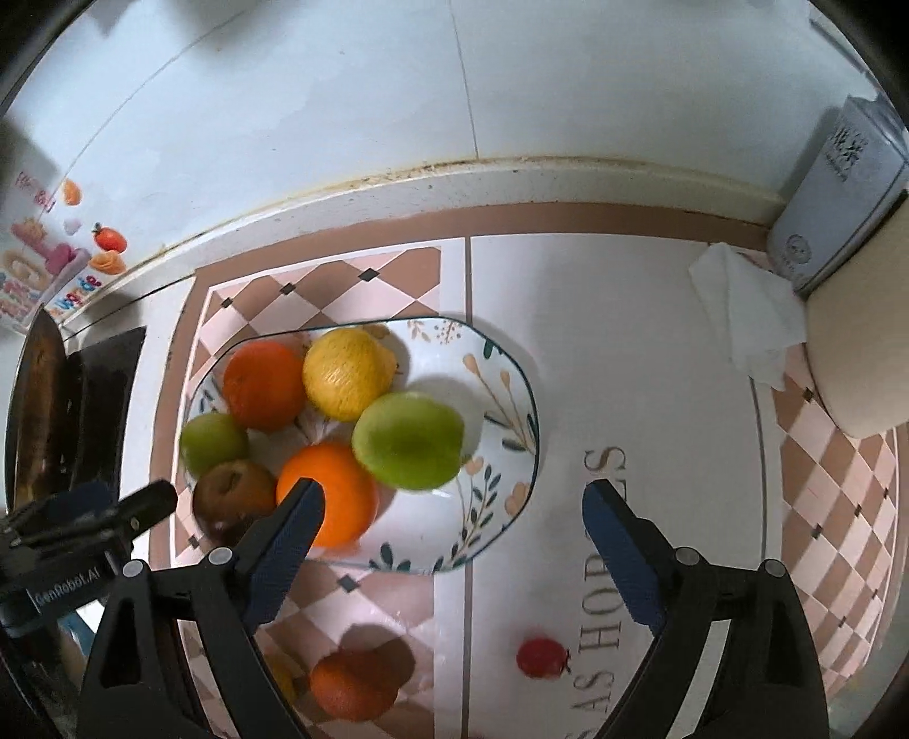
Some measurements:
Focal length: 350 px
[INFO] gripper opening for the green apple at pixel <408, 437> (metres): 0.057
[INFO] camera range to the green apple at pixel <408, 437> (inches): 6.8
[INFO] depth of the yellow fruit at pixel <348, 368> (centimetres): 18.8
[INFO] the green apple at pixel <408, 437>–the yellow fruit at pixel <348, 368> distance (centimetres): 5.3
